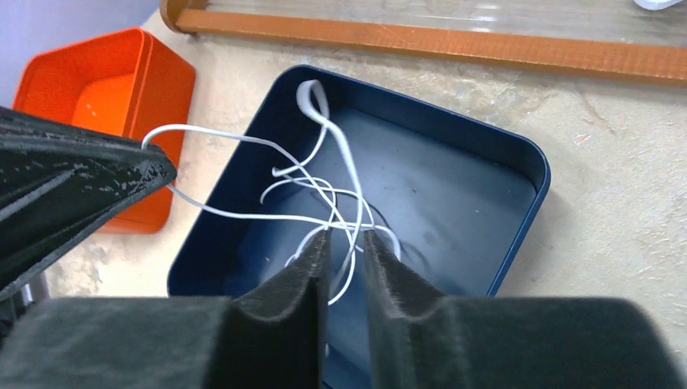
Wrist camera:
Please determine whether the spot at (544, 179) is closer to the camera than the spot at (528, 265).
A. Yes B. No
A
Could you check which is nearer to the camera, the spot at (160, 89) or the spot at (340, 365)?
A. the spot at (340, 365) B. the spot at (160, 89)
A
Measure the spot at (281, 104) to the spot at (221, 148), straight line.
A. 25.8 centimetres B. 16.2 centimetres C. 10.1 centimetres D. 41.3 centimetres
C
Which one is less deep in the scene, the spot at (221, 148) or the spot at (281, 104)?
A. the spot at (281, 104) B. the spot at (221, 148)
A
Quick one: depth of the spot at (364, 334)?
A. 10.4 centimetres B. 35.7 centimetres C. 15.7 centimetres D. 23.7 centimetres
D
